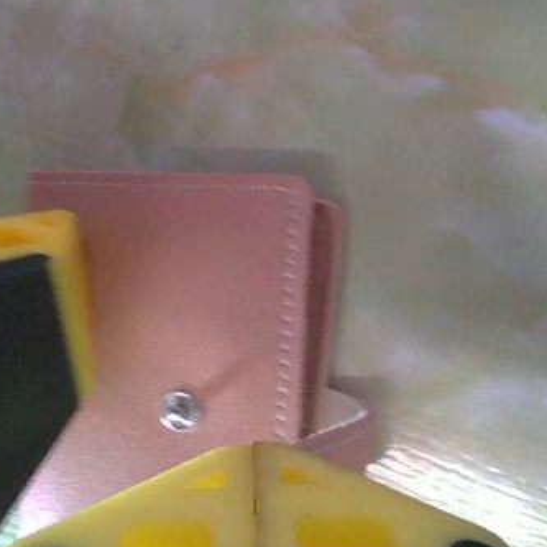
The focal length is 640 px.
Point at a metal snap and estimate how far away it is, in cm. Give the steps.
Location: (181, 409)
Edge pixels: (179, 431), (184, 392)
Size in pixels = sqrt((184 - 179)**2 + (431 - 392)**2) = 39 px
Physical size ~ 1.0 cm
Depth = focal length * physical size / size in pixels = 640 * 1.0 / 39 = 16.4 cm
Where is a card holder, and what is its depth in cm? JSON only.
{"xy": [188, 306], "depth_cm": 15.2}
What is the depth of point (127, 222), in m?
0.16
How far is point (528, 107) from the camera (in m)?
0.12
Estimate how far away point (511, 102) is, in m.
0.12
